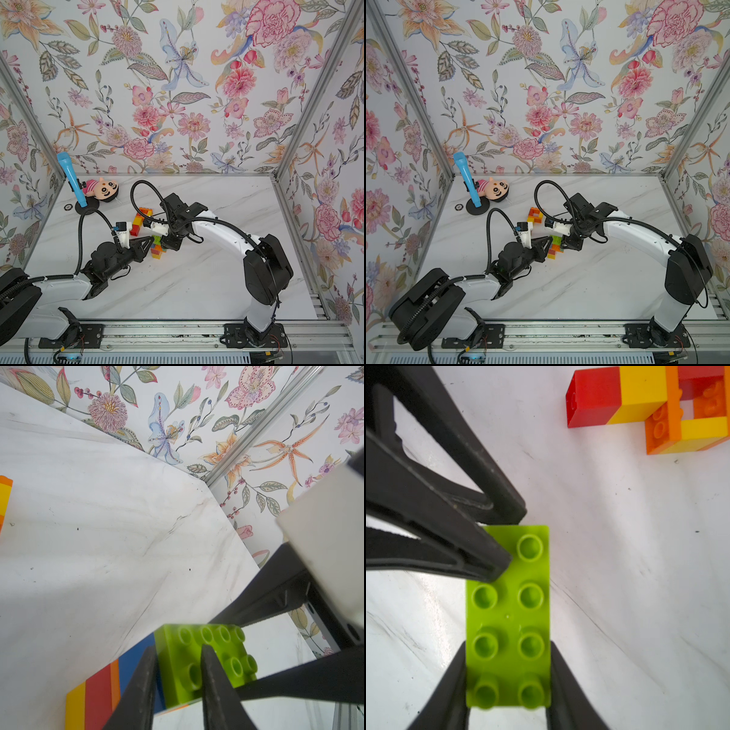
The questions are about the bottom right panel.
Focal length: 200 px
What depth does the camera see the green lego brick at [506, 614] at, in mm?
75
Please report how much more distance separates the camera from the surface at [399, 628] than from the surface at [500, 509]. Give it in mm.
107
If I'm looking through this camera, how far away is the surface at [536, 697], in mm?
74
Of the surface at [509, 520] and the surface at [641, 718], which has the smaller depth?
surface at [509, 520]
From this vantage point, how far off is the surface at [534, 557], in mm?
76
